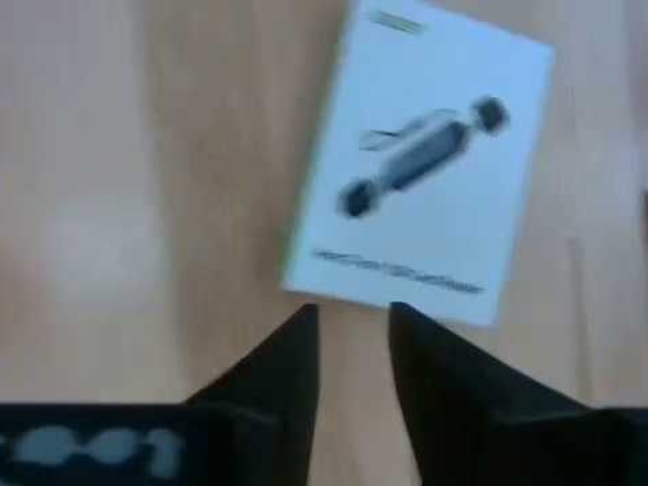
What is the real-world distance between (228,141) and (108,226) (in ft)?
0.191

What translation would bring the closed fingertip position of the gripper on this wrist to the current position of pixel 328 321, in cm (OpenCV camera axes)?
(-0.7, 1.3, 7.3)

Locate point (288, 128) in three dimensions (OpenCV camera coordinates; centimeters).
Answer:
(-1.5, -4.7, 18.0)

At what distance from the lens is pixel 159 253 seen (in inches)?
6.83

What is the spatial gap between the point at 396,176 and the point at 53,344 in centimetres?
14.9

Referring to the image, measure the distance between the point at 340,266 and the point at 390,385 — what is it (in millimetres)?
59

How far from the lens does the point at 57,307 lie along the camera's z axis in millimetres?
168

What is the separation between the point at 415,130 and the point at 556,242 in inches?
3.37

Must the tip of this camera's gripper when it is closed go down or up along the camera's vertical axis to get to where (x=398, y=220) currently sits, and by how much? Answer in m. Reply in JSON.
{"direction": "up", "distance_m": 0.029}

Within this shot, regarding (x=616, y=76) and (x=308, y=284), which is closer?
(x=308, y=284)

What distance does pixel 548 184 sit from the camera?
19.6cm

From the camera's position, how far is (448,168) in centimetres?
17.4

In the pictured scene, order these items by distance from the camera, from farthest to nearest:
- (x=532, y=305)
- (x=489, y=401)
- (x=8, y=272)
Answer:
(x=532, y=305) → (x=8, y=272) → (x=489, y=401)

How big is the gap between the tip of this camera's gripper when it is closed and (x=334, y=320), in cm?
7.5

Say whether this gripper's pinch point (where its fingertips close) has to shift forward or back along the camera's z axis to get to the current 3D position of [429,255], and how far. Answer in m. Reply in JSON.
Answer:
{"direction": "forward", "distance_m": 0.064}

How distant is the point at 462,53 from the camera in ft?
0.575

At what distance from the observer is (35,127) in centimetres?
16.7

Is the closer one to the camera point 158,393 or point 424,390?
point 424,390

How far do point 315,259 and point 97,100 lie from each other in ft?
0.347

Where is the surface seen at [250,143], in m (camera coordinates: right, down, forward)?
(-0.030, -0.040, 0.178)

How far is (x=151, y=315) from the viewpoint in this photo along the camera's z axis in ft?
0.568

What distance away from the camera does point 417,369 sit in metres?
0.083

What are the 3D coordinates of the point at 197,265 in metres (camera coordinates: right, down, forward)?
(-0.051, 0.009, 0.175)

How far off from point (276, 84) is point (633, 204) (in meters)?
0.171

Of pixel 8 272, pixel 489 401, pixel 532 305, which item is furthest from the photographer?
pixel 532 305

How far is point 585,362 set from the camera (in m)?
0.199

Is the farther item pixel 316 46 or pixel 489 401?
pixel 316 46
